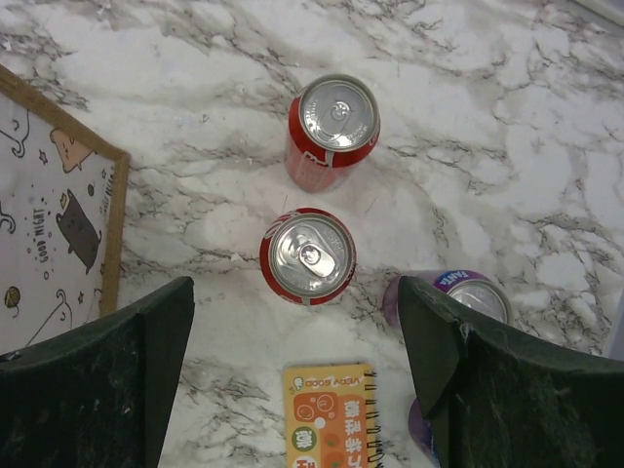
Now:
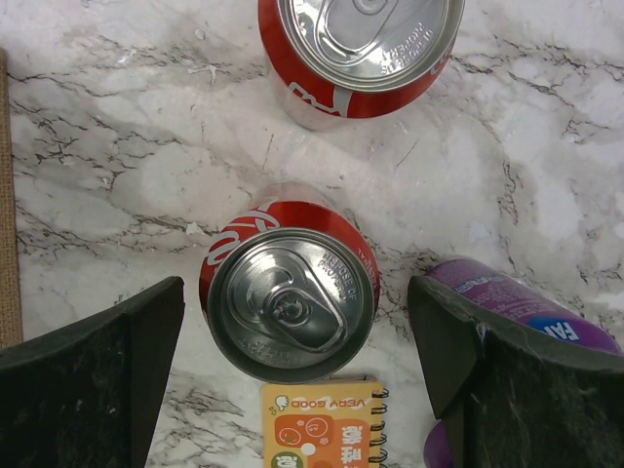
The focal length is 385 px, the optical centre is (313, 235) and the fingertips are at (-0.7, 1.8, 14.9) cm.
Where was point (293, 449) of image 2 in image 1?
[308, 424]
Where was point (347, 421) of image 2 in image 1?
[348, 397]
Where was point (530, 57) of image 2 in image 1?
[438, 146]
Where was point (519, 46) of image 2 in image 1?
[430, 141]
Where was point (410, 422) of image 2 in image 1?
[395, 403]
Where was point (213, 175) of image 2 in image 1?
[249, 221]
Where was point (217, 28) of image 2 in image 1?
[253, 137]
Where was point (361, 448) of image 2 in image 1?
[360, 421]
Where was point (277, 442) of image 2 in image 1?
[296, 418]
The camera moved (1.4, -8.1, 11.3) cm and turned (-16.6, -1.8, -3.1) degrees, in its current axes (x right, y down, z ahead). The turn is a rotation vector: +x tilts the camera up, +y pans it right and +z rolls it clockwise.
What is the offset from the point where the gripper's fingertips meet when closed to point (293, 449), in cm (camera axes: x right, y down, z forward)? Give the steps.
Match in image 1: (308, 424)
Lens distortion: small
Without the rotation = (308, 424) rotated by (16.6, 1.8, 3.1) degrees = (314, 300)
Disparity in y = 300 - 449 = -149 px
Pixels from centre = 300 - 235 = 65 px
Depth = (focal length · move down - pixels from centre · move ahead) / disparity = (385 · (-8.1) - 65 · 11.3) / (-149) = (-3118.5 - 734.5) / (-149) = -3853 / (-149) = 25.9 cm
Right of the camera ≈ -1.3 cm
Down from the camera ≈ 14.6 cm
Offset = (right, down, depth) - fingertips = (-1.3, 14.6, 25.9) - (-0.7, 1.8, 14.9) = (-0.6, 12.8, 11.0) cm
Would closing now pinch that exact spot? no
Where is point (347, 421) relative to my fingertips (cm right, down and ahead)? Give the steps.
Match in image 1: (348, 397)
Lens distortion: small
Without the rotation = (348, 397) rotated by (16.6, 1.8, 3.1) degrees = (352, 279)
Disparity in y = 279 - 421 = -142 px
Pixels from centre = 279 - 235 = 44 px
Depth = (focal length · move down - pixels from centre · move ahead) / disparity = (385 · (-8.1) - 44 · 11.3) / (-142) = (-3118.5 - 497.2) / (-142) = -3615.7 / (-142) = 25.5 cm
Right of the camera = (x - centre x) · depth / focal length = (347 - 313) · 25.5 / 385 = 2.3 cm
Down from the camera = (y - centre y) · depth / focal length = (421 - 235) · 25.5 / 385 = 12.3 cm
Offset = (right, down, depth) - fingertips = (2.3, 12.3, 25.5) - (-0.7, 1.8, 14.9) = (3.0, 10.5, 10.6) cm
Would closing now pinch that exact spot? no
